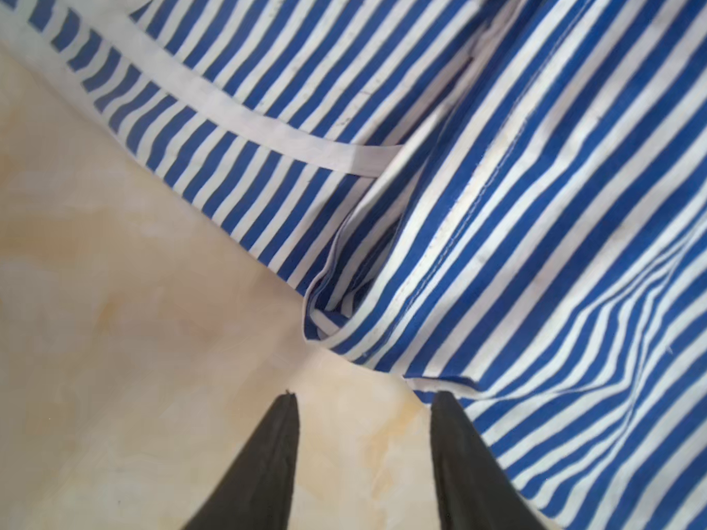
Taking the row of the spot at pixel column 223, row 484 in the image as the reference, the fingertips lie above it.
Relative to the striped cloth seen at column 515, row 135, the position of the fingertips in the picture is lower.
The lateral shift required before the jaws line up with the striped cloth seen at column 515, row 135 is 5.0 cm right.
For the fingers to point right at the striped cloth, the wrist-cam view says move up.
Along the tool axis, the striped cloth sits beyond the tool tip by 4.9 cm.
